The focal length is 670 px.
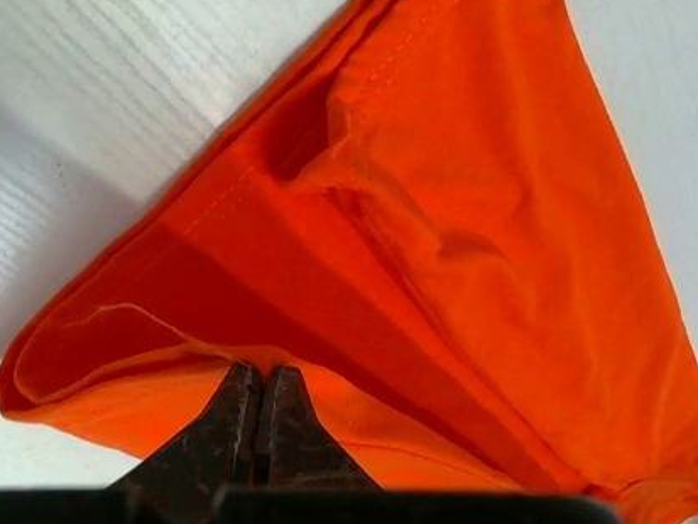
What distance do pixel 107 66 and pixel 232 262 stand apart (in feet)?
0.24

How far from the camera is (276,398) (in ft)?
0.39

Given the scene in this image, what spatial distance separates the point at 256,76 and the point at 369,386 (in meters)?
0.15

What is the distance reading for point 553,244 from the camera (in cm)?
29.2

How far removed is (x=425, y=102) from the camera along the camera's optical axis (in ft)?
0.74

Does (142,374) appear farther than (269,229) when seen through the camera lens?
No

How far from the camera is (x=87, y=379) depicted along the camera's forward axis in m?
0.19

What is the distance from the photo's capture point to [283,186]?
195mm

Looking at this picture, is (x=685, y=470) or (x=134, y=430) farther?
(x=685, y=470)

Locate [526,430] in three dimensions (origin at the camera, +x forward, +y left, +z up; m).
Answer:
(0.381, -0.101, -0.096)

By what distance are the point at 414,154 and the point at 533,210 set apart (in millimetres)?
67

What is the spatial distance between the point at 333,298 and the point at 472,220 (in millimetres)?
62

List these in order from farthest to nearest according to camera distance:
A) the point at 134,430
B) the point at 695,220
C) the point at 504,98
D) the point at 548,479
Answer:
the point at 548,479
the point at 695,220
the point at 504,98
the point at 134,430

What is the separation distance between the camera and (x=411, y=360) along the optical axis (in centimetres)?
29.5

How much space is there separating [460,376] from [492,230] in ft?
0.27

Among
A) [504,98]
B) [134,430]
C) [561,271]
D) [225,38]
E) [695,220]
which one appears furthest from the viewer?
[695,220]

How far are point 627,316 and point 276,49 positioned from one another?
258 mm

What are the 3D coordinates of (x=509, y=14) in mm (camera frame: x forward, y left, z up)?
(225, -52, 80)

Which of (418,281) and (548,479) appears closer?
(418,281)

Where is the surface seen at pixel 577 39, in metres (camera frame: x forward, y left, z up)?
(0.255, -0.083, 0.081)

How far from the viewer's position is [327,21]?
0.654ft

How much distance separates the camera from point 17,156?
0.17 m

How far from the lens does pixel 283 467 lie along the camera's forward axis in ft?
0.28
